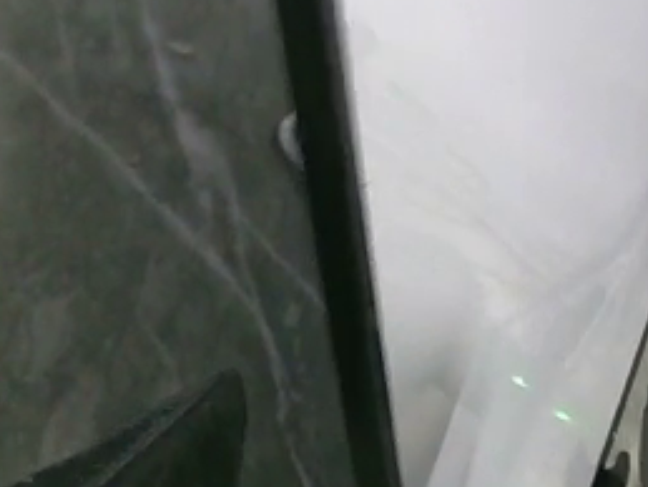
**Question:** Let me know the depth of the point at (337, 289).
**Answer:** 0.125 m.

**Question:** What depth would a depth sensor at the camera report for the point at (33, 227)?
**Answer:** 0.240 m.

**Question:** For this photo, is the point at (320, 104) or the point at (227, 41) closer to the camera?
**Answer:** The point at (320, 104).

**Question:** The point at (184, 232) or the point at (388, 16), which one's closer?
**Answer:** The point at (388, 16).

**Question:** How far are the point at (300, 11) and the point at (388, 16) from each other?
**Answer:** 0.015 m.

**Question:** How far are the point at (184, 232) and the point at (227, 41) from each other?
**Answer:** 0.073 m.

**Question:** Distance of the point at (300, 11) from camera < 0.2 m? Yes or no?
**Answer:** Yes.

